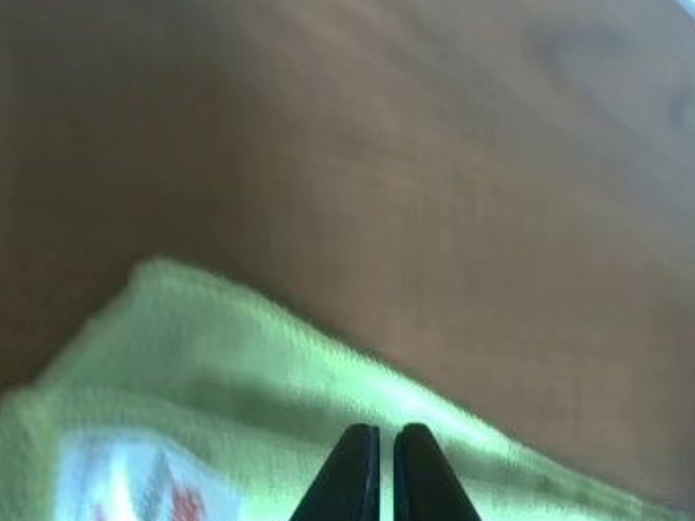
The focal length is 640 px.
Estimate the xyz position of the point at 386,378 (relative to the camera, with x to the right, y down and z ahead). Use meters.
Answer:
(0.012, 0.035, 0.191)

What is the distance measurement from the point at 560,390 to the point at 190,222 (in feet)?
0.535

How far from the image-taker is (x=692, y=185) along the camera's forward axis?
1.159ft

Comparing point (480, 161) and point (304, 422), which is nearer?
point (304, 422)

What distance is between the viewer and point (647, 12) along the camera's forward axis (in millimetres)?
345

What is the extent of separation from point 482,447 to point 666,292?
6.33 inches

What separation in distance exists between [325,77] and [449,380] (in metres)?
0.104

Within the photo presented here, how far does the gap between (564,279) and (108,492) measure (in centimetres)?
19.1

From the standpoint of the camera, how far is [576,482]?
0.804 feet

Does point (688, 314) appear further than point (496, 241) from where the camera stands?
Yes

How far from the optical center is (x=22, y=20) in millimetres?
139

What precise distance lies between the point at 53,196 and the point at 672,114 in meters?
0.332

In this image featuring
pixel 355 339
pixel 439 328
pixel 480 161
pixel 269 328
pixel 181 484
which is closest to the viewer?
pixel 181 484

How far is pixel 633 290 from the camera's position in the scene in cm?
29.4

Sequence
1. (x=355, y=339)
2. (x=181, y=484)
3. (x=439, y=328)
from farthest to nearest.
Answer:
(x=439, y=328)
(x=355, y=339)
(x=181, y=484)

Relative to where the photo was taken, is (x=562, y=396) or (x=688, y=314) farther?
(x=688, y=314)

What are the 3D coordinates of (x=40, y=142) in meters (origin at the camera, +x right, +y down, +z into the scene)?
(-0.066, -0.026, 0.139)

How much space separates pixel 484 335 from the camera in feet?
0.730

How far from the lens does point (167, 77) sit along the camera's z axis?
15.9cm

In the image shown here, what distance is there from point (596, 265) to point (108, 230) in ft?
0.684

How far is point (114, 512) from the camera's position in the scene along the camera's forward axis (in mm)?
130

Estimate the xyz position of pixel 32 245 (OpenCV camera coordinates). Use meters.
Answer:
(-0.066, -0.003, 0.136)

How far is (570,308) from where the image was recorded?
25.9cm
